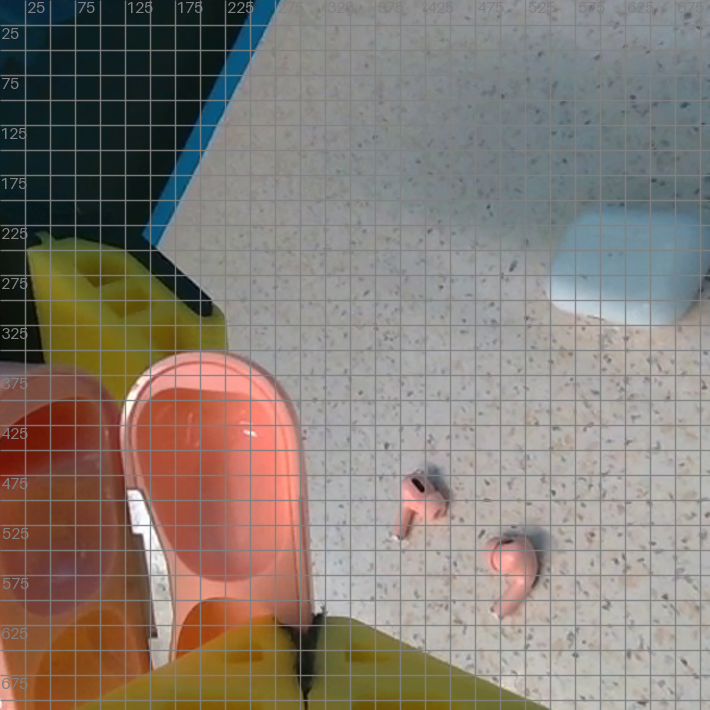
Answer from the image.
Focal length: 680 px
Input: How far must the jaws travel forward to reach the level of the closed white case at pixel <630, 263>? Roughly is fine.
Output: 18cm
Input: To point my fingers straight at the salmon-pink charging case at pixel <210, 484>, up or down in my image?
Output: up
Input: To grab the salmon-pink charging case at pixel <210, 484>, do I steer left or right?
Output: left
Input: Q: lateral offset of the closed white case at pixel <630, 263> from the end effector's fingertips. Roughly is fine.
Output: 12cm right
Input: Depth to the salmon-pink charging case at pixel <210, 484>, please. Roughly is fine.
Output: 9cm
